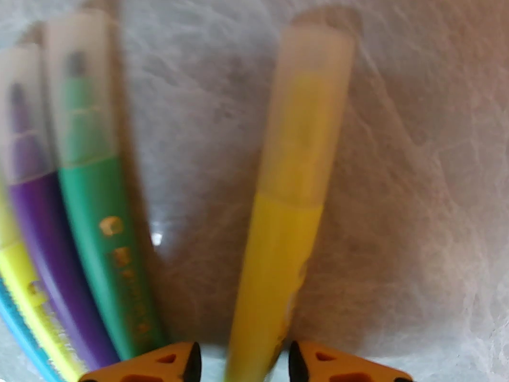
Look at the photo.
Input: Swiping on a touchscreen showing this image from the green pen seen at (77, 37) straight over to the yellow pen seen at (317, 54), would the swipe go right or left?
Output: right
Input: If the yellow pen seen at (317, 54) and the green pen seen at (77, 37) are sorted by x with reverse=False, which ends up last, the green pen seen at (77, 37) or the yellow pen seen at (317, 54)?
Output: the yellow pen
